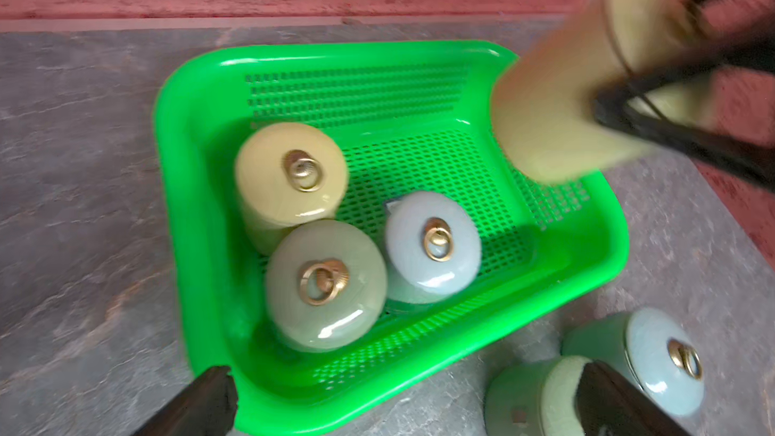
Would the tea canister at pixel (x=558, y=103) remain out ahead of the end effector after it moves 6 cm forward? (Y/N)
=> Y
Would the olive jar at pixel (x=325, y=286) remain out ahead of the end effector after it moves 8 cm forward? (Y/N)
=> Y
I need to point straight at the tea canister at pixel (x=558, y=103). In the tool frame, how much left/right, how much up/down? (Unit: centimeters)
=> right by 7.9 cm and up by 3.6 cm
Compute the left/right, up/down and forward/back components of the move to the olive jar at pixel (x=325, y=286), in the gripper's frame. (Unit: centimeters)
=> left by 5.2 cm, down by 7.4 cm and forward by 11.3 cm
